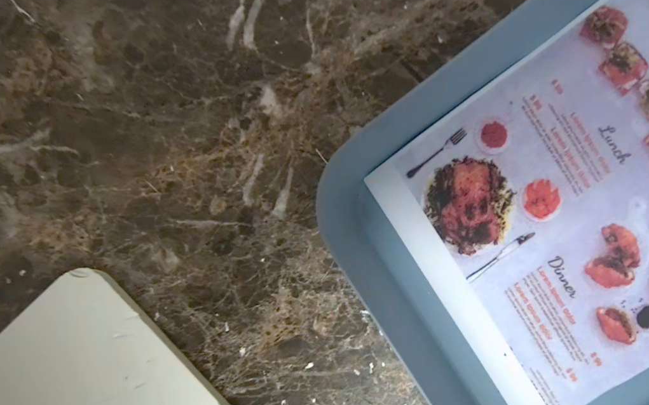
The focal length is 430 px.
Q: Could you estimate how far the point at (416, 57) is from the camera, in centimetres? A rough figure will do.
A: 19
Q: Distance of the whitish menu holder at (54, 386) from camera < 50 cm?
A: Yes
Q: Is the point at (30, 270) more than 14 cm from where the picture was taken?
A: Yes
